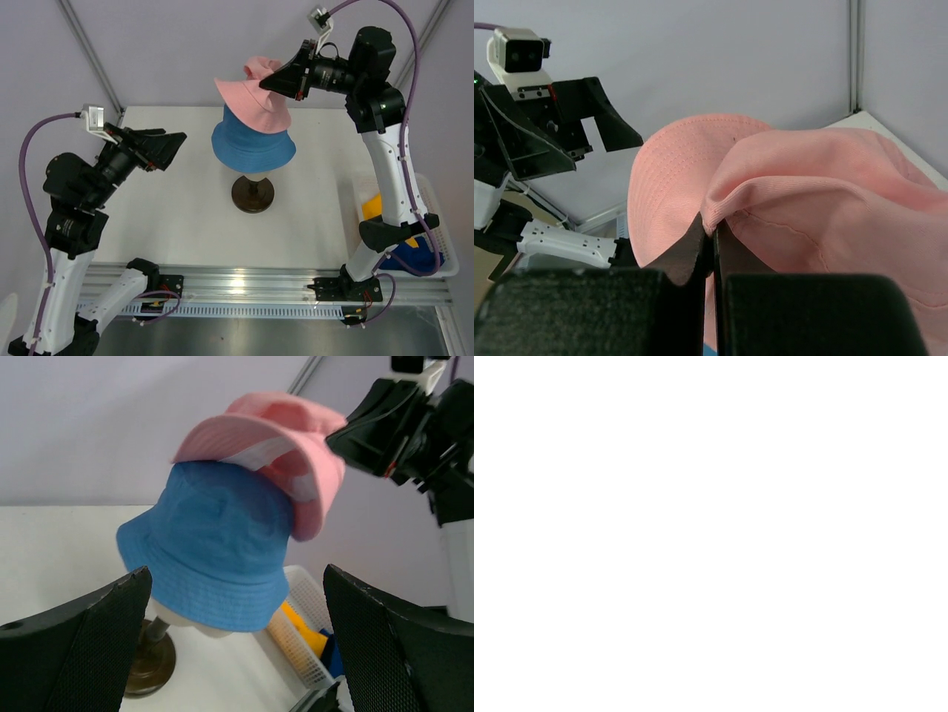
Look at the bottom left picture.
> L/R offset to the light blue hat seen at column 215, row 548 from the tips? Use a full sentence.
The horizontal offset in the image from the tool tip to the light blue hat seen at column 215, row 548 is 2.3 centimeters left.
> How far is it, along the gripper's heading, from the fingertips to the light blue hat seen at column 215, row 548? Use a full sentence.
Along the gripper's pointing direction, the light blue hat seen at column 215, row 548 lies ahead of the fingertips by 10.5 centimeters.
